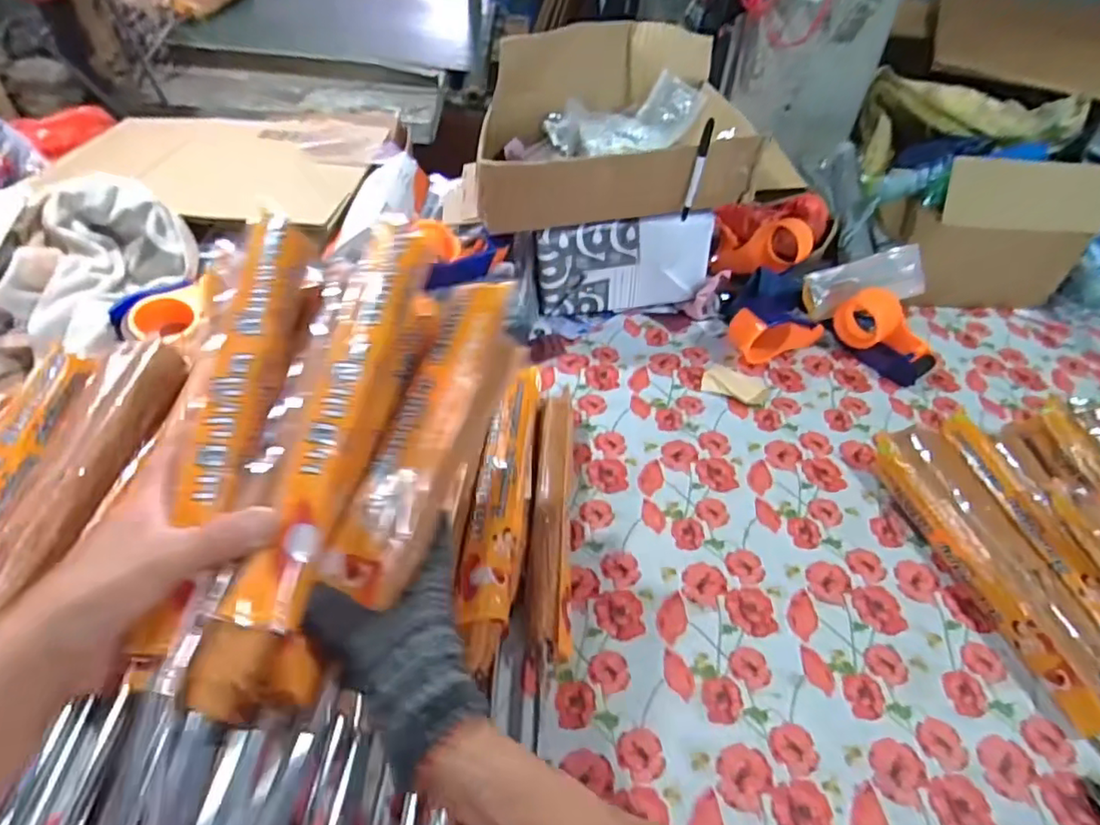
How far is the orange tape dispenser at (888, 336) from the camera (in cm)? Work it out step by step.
Edge pixels: (850, 296), (911, 385)
True span ≈ 15.5 cm
Span in pixels = √((911 − 850)² + (385 − 296)²) = 108 px
Focal length ≈ 600 px
Distance = focal length × true span ÷ span in pixels = 600 × 15.5 ÷ 108 = 86.1 cm
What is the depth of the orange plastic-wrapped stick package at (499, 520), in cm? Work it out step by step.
Edge pixels: (531, 366), (470, 670)
True span ≈ 32.0 cm
Span in pixels = √((531 − 470)² + (670 − 366)²) = 310 px
Distance = focal length × true span ÷ span in pixels = 600 × 32.0 ÷ 310 = 61.9 cm
